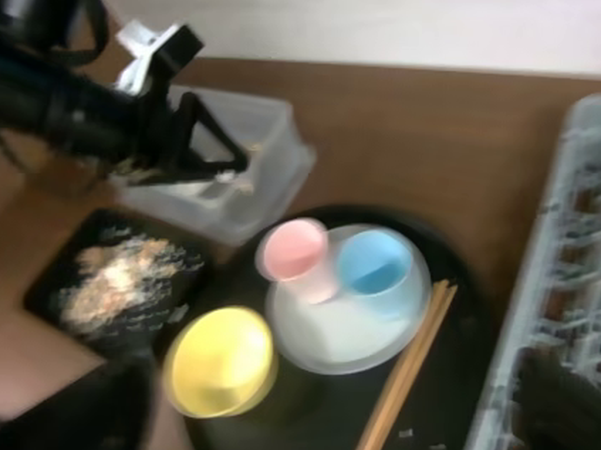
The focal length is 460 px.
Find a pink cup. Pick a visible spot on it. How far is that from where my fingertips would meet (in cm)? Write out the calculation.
Where the fingertips would meet: pixel (325, 369), depth ≈ 9.5 cm
Pink cup: pixel (294, 263), depth ≈ 50.2 cm
Forward = object depth − fingertip depth = 50.2 − 9.5 = 40.7 cm
Right of the fingertips ≈ -3.5 cm
Down from the fingertips ≈ 3.4 cm
Distance = √(forward² + right² + down²) = √(40.7² + (-3.5)² + 3.4²) = 41.0 cm
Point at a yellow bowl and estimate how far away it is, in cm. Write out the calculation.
Pixel: (222, 359)
Opposite edges: (164, 372), (274, 353)
Size in the image = √((274 − 164)² + (372 − 353)²) = 112 px
True size ≈ 12.8 cm
Distance from the camera = focal length × true size ÷ size in the image = 460 × 12.8 ÷ 112 = 52.6 cm
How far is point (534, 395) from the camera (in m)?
0.084
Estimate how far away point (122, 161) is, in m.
0.340
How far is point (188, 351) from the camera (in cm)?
52.5
